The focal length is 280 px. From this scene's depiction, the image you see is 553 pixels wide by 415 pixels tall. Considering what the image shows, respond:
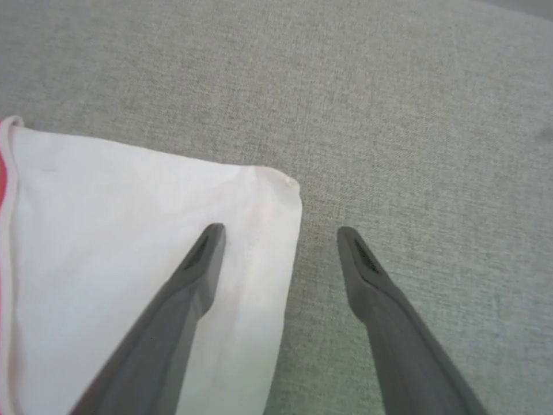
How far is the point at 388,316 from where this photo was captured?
7.1 centimetres

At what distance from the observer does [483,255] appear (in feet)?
0.377

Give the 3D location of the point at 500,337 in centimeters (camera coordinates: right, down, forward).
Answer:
(8.5, 5.0, 10.7)

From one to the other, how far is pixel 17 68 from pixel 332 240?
164 millimetres

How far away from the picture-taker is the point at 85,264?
0.107 m

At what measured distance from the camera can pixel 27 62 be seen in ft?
0.413

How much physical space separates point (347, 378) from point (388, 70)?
0.443 ft

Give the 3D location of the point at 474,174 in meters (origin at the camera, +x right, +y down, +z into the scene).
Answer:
(0.087, -0.014, 0.125)

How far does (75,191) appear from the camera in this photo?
0.112m

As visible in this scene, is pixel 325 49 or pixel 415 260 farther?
pixel 325 49

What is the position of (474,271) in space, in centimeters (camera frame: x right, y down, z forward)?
(7.9, 2.5, 11.3)

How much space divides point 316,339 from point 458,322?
5.5cm

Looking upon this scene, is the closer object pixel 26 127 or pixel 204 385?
pixel 204 385

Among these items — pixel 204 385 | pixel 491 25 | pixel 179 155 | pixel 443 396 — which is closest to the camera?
pixel 443 396

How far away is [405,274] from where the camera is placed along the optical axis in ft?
0.362

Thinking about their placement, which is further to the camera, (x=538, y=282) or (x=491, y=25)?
(x=491, y=25)

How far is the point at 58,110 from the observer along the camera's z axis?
0.121 metres

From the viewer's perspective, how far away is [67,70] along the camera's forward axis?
126mm

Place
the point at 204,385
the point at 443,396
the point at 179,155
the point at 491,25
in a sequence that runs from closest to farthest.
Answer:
the point at 443,396
the point at 204,385
the point at 179,155
the point at 491,25

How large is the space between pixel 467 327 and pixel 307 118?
0.342 feet

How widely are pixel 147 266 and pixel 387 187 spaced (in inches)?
3.98

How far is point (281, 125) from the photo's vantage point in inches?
4.87

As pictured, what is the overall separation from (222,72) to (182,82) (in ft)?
0.061
